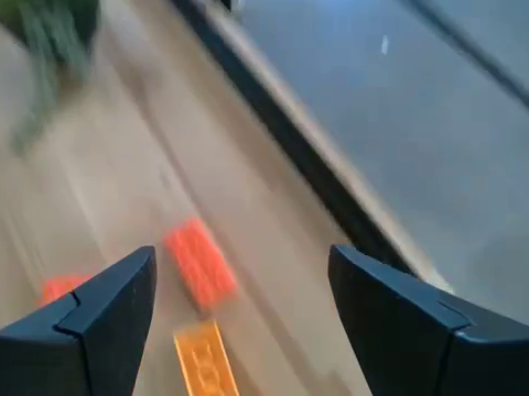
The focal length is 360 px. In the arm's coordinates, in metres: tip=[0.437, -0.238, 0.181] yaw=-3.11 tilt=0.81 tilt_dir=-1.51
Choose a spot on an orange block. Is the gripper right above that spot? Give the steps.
Orange block: at (207, 274)
Going straight down, the gripper lands at: (235, 325)
Error right in the picture ≈ -0.020 m
Error up in the picture ≈ 0.035 m
Picture right, in the arm's axes = (cos(yaw), sin(yaw)) = (cos(-3.11), sin(-3.11)) = (-1.000, -0.032)
Picture up, in the arm's axes = (-sin(yaw), cos(yaw)) = (0.032, -1.000)
Move = error right · picture right + error up · picture up = -0.020 · (-1.000, -0.032) + 0.035 · (0.032, -1.000) = (0.021, -0.034) m
Goal = tip + move = (0.437, -0.238) + (0.021, -0.034) = (0.458, -0.272) m
Distance to move = √(0.021² + (-0.034)²) = 0.040 m
Lined up (within 0.02 m)? 0.040 ≥ 0.02, so no
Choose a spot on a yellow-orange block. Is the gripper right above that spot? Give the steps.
Yellow-orange block: at (207, 373)
Going straight down, the gripper lands at: (235, 325)
Error right in the picture ≈ -0.020 m
Error up in the picture ≈ -0.033 m
Picture right, in the arm's axes = (cos(yaw), sin(yaw)) = (cos(-3.11), sin(-3.11)) = (-1.000, -0.032)
Picture up, in the arm's axes = (-sin(yaw), cos(yaw)) = (0.032, -1.000)
Move = error right · picture right + error up · picture up = -0.020 · (-1.000, -0.032) + (-0.033) · (0.032, -1.000) = (0.019, 0.034) m
Goal = tip + move = (0.437, -0.238) + (0.019, 0.034) = (0.456, -0.204) m
Distance to move = √(0.019² + 0.034²) = 0.039 m
Lined up (within 0.02 m)? 0.039 ≥ 0.02, so no
